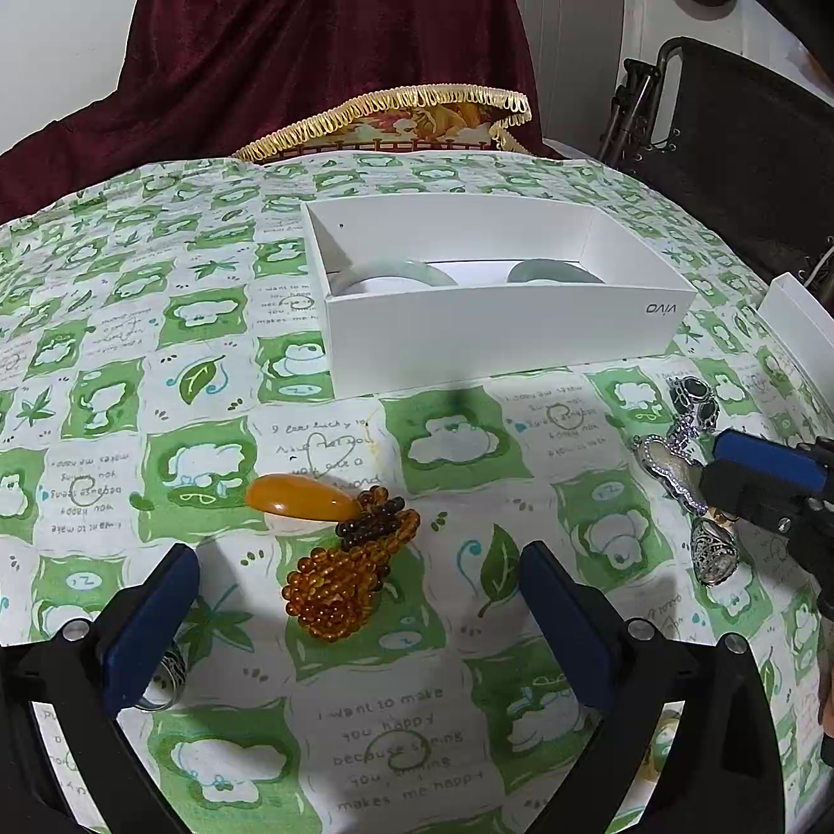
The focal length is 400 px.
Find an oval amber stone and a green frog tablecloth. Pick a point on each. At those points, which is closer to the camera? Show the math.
Oval amber stone: at (303, 497), depth: about 11.1 cm
Green frog tablecloth: at (36, 384), depth: about 15.7 cm
Depths: 11.1 < 15.7
Closer to the camera: oval amber stone
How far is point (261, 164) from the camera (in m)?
0.366
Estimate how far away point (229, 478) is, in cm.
12.8
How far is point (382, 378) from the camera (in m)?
0.145
